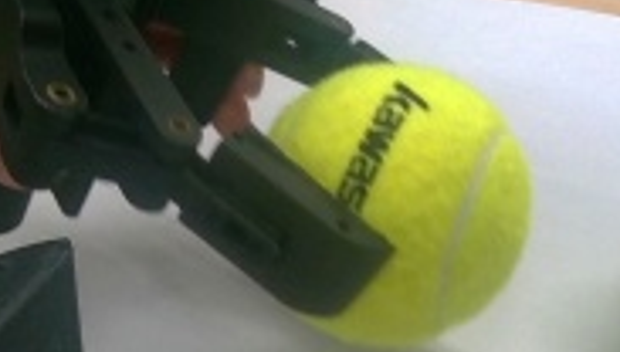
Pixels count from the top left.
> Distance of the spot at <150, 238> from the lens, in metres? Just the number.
0.287
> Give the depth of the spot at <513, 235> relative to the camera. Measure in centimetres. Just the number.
16.0
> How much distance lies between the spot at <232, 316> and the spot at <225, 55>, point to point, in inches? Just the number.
3.4
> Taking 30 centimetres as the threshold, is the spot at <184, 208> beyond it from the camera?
no
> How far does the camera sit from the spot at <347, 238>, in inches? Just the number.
5.4
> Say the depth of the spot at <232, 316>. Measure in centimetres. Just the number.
24.2
